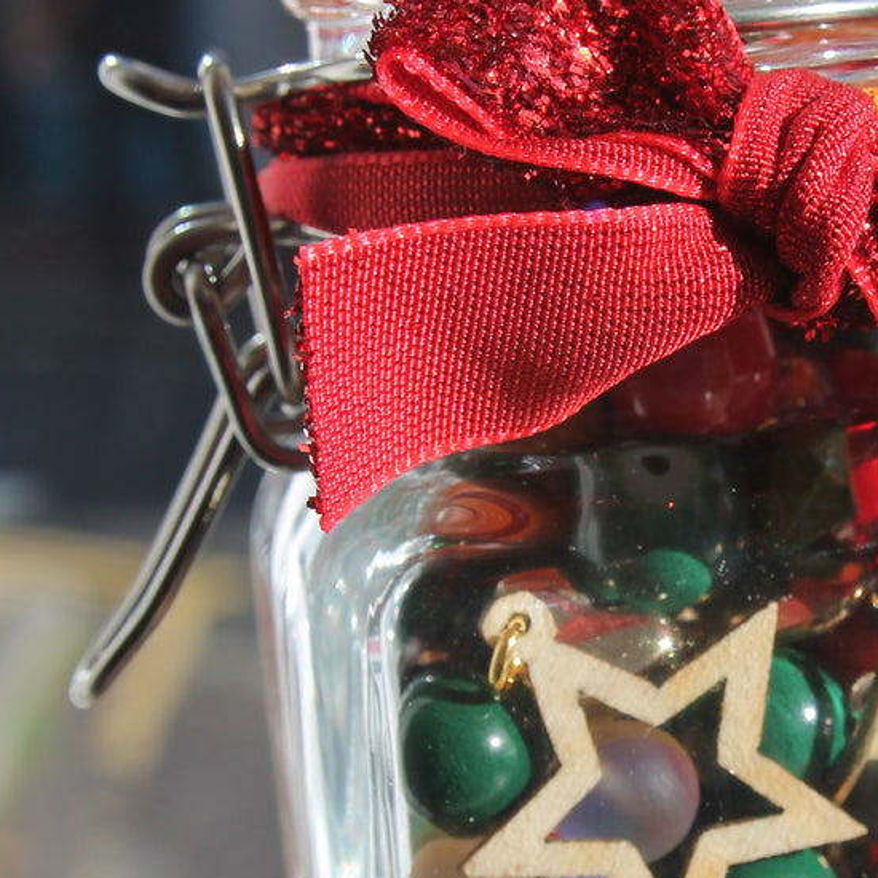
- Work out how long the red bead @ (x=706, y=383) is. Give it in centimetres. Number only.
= 1.1
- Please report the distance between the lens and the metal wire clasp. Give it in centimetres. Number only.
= 17.5
